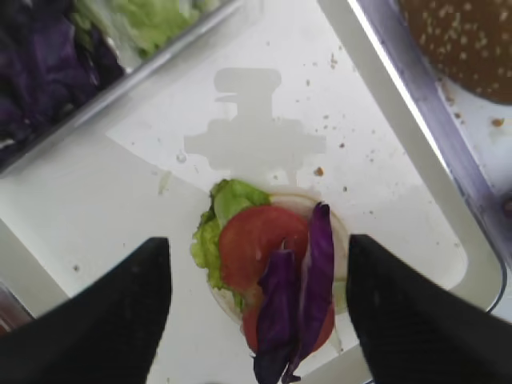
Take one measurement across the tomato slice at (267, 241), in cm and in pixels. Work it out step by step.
Physical span ≈ 5.2 cm
Edge pixels: (221, 260), (307, 226)
Apparent span = √((307 - 221)² + (260 - 226)²) = 92 px
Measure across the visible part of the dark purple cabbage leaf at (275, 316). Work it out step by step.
Physical span ≈ 2.2 cm
Edge pixels: (258, 315), (297, 318)
Apparent span = √((297 - 258)² + (318 - 315)²) = 39 px
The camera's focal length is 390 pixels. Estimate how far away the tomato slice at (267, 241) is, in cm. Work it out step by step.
Depth = focal length × physical span / apparent span = 390 × 5.2 / 92 = 22.0 cm
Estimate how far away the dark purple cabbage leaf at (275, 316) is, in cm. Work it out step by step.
Depth = focal length × physical span / apparent span = 390 × 2.2 / 39 = 22.0 cm
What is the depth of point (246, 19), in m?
0.223
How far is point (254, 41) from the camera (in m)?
0.225
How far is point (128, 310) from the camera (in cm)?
8.6
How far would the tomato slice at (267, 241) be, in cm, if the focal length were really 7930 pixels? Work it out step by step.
Depth = focal length × physical span / apparent span = 7930 × 5.2 / 92 = 448.2 cm
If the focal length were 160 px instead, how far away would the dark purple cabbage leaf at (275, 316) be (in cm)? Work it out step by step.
Depth = focal length × physical span / apparent span = 160 × 2.2 / 39 = 9.0 cm
